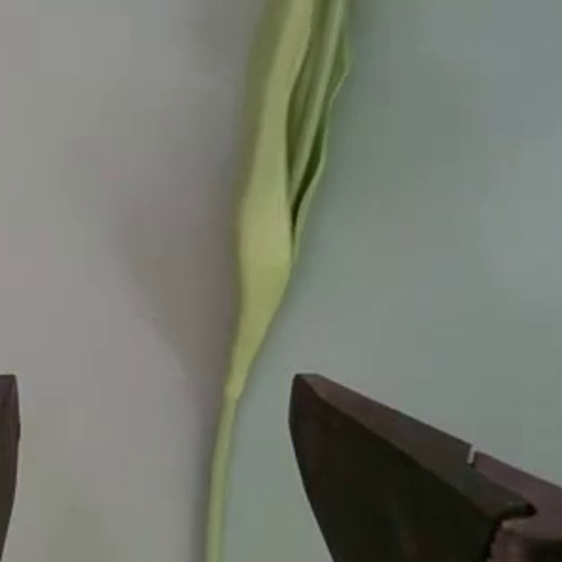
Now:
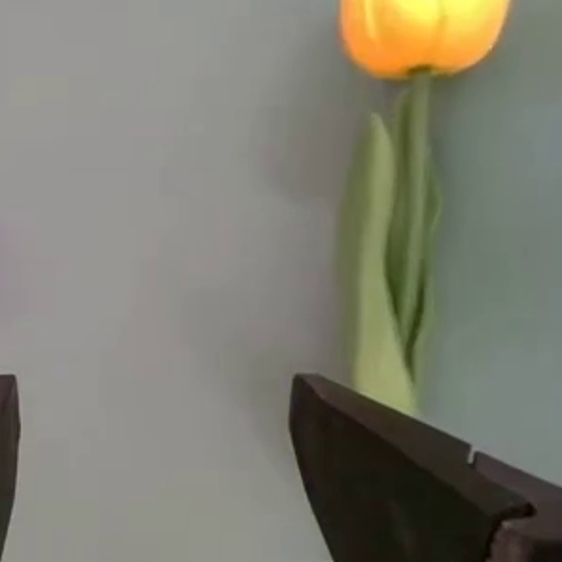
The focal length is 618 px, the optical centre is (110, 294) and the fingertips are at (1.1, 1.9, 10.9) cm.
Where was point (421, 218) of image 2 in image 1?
[325, 80]
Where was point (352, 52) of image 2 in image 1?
out of view
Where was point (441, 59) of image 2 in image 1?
out of view
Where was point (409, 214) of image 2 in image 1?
[315, 75]
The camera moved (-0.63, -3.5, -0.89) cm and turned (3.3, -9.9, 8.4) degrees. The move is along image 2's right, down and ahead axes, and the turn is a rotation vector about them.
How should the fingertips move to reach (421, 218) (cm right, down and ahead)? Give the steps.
Match in image 1: (325, 80)
Lens distortion: small
With the camera's turn undone = (325, 80) rotated by (-3.3, 9.9, -8.4) degrees = (413, 66)
Shift in y = 66 - 218 = -152 px
Pixels from centre = 66 - 294 = -228 px
Depth = (focal length × move down - pixels from centre × move ahead) / shift = (618 × (-3.5) - (-228) × (-0.89)) / (-152) = (-2163 - 202.92) / (-152) = -2365.92 / (-152) = 15.6 cm
Right of the camera = (x - centre x) × depth / focal length = (421 - 110) × 15.6 / 618 = 7.9 cm
Down from the camera = (y - centre y) × depth / focal length = (218 - 294) × 15.6 / 618 = -1.9 cm
From the fingertips = (right, down, depth) - fingertips = (7.9, -1.9, 15.6) - (1.1, 1.9, 10.9) = (6.8, -3.8, 4.7) cm
Would the fingertips close on that exact spot? no
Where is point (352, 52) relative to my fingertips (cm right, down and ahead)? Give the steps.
Match in image 1: out of view, so can't triangulate
Depth ≈ 14.5 cm
Right of the camera = (x - centre x) × depth / focal length = (352 - 110) × 14.5 / 618 = 5.7 cm
Down from the camera = (y - centre y) × depth / focal length = (52 - 294) × 14.5 / 618 = -5.7 cm
From the fingertips = (right, down, depth) - fingertips = (5.7, -5.7, 14.5) - (1.1, 1.9, 10.9) = (4.6, -7.6, 3.6) cm
Would the fingertips close on that exact spot? no
